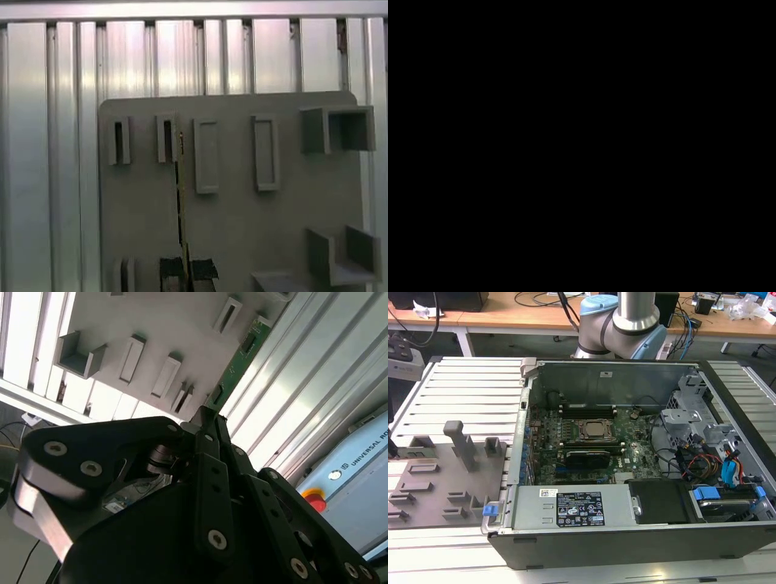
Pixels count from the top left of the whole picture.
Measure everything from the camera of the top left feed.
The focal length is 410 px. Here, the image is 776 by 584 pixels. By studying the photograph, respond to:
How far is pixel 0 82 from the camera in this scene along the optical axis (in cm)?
31.4

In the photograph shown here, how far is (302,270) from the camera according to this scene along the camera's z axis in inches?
13.21

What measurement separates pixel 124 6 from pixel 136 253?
0.198m

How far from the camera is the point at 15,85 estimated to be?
31.3 centimetres

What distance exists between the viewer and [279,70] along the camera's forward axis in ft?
1.105

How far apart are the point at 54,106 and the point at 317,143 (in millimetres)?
206

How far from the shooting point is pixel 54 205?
32.1cm

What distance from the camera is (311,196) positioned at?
0.335 meters

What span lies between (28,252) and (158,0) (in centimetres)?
22.8

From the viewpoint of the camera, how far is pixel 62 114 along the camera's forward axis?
12.55 inches

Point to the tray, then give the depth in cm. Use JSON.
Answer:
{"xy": [243, 228], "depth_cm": 32.9}

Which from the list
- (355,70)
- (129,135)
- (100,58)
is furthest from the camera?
(355,70)

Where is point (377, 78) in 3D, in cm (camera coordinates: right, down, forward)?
(15.2, -5.7, 34.7)

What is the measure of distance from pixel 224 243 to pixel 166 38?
0.170 m

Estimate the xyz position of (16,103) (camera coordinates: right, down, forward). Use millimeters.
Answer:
(-142, -34, 314)

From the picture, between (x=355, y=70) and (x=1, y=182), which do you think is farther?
(x=355, y=70)

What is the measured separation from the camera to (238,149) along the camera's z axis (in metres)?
0.326

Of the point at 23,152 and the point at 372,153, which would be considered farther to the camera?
the point at 372,153
